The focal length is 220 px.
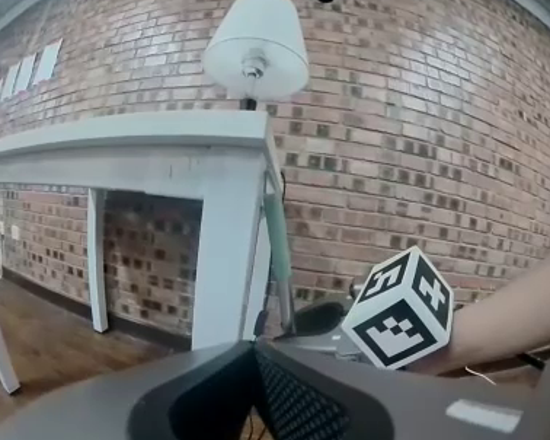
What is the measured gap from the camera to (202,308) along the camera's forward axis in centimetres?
19.8

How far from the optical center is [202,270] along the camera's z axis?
19.6cm

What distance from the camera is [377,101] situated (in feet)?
2.504

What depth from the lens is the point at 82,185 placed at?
208 millimetres

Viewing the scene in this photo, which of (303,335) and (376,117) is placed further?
(376,117)

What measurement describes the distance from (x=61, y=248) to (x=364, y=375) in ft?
4.487

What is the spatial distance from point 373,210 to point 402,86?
1.698 ft

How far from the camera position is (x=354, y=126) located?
0.771 metres

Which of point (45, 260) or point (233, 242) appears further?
point (45, 260)

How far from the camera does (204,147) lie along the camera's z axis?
19.3 cm

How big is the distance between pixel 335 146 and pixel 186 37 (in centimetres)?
79.9

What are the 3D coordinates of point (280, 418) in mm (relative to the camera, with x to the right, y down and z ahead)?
(4, 83, 72)

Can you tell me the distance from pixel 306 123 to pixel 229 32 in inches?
19.97

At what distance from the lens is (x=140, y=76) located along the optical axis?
0.778m

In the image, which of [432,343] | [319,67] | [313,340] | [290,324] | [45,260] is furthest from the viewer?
[45,260]

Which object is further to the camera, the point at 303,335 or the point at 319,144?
the point at 319,144

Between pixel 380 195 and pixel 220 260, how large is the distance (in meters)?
0.743

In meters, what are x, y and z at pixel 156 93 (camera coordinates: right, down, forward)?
(-0.486, -0.544, 0.782)

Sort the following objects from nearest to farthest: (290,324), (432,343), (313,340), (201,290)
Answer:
(432,343), (201,290), (313,340), (290,324)

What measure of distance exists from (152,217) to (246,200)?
770 millimetres

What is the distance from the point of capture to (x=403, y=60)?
2.463 feet

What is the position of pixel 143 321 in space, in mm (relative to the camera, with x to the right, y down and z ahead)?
(-592, 460, 827)

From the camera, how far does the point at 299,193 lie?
787 mm
